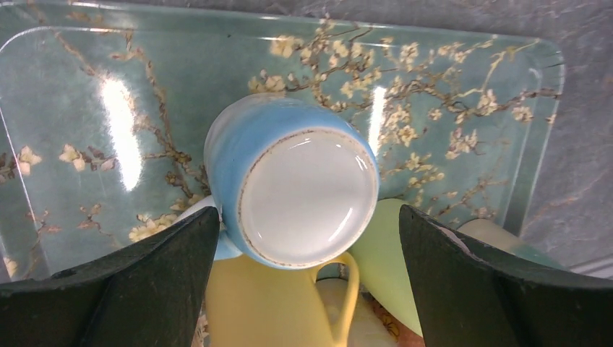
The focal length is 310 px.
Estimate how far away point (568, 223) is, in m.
0.423
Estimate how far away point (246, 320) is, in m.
0.179
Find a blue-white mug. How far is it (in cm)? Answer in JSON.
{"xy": [292, 173], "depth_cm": 13.1}
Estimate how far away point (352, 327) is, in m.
0.237
